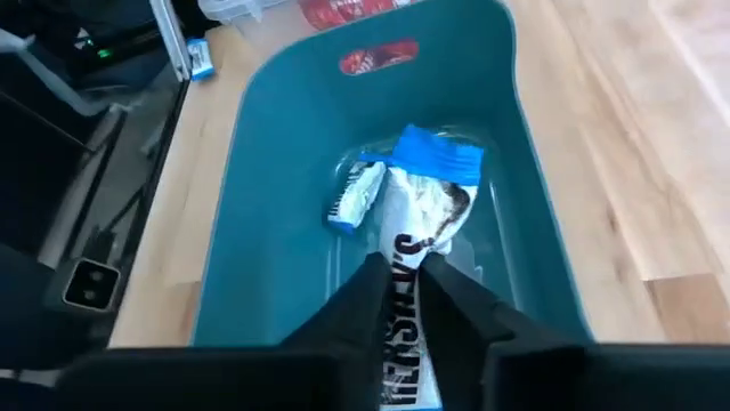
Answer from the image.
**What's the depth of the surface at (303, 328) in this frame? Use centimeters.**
6.5 cm.

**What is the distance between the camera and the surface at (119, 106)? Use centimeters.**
139.3 cm.

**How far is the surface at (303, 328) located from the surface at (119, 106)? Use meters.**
1.680 m.

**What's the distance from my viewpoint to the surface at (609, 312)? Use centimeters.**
23.4 cm.

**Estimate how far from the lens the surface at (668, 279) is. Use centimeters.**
23.2 cm.

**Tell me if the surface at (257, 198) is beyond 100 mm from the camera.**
Yes.

